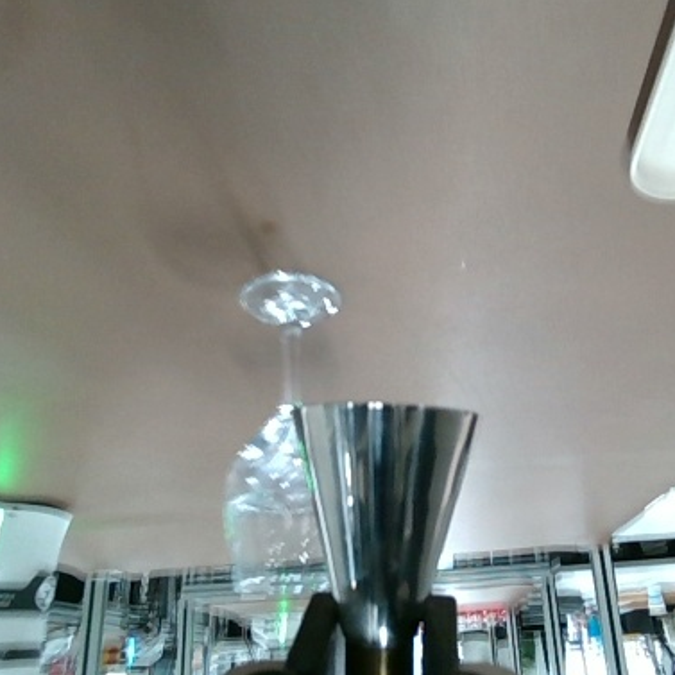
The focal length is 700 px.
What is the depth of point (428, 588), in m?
0.145
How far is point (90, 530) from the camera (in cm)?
115.4
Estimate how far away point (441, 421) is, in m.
0.135
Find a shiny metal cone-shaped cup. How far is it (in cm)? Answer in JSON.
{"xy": [385, 462], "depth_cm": 13.2}
